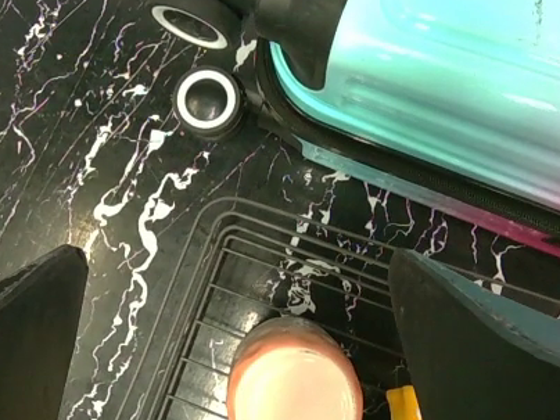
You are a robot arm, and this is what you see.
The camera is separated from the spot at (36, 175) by four hundred sixty-one millimetres.
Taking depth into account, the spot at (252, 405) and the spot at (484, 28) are two hundred thirty-nine millimetres apart.
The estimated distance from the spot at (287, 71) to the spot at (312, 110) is twenty-seven millimetres.
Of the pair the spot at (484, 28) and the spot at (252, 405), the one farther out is the spot at (252, 405).
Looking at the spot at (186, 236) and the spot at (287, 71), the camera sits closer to the spot at (287, 71).
